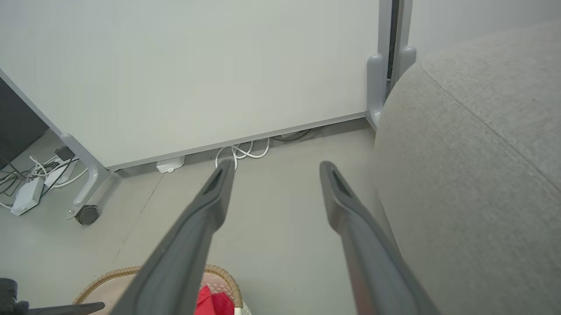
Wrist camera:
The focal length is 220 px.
**Question:** Compute the depth of the surface at x=115, y=185 in camera coordinates. Answer in a sentence.
**Answer:** From the lens, the surface at x=115, y=185 is about 808 mm away.

**Question:** From where the camera sits, does the surface at x=274, y=21 lie nearer than the surface at x=435, y=106? Reply YES or NO.
**Answer:** NO.

**Question:** How far is the surface at x=40, y=179 from where the picture was taken? Answer in a sentence.
**Answer:** In camera coordinates, the surface at x=40, y=179 has a depth of 959 mm.

**Question:** Figure out whether the surface at x=327, y=283 or the surface at x=509, y=267 is nearer the camera. Answer in a sentence.
**Answer:** Depth-wise, of the surface at x=509, y=267 and the surface at x=327, y=283, the nearer is the surface at x=509, y=267.

**Question:** Please tell me the depth of the surface at x=225, y=50 as seen from the camera. Answer in a sentence.
**Answer:** In this image, the depth of the surface at x=225, y=50 is roughly 519 mm.

**Question:** What's the as-the-crow-flies distance from the surface at x=225, y=50 to the surface at x=327, y=283? Answer in a sentence.
**Answer:** As the crow flies, the surface at x=225, y=50 to the surface at x=327, y=283 is 563 mm.

